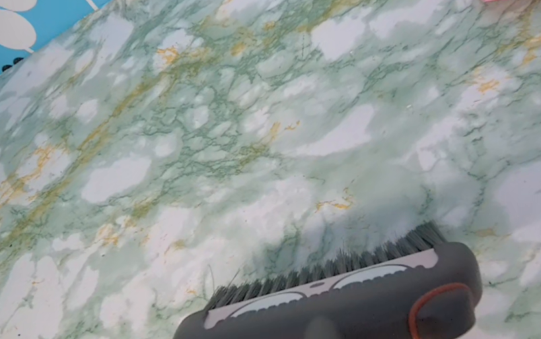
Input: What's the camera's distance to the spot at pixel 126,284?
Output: approximately 0.385 m
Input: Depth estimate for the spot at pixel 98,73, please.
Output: approximately 0.531 m
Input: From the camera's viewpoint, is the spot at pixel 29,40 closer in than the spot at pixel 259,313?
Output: no
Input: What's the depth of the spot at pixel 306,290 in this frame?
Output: approximately 0.172 m
